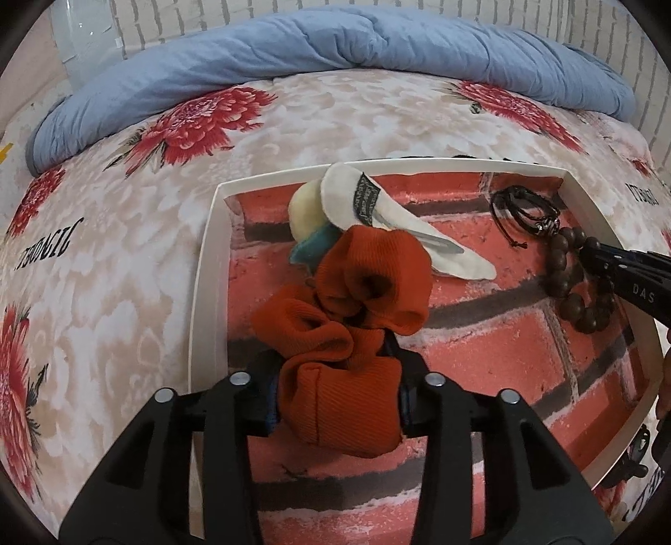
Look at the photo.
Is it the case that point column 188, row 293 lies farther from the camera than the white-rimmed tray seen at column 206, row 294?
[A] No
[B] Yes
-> B
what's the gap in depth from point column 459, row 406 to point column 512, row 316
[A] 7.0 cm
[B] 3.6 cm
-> A
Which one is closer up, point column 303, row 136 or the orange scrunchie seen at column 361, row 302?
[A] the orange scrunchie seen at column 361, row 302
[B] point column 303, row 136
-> A
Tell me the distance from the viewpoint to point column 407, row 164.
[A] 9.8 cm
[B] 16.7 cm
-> B
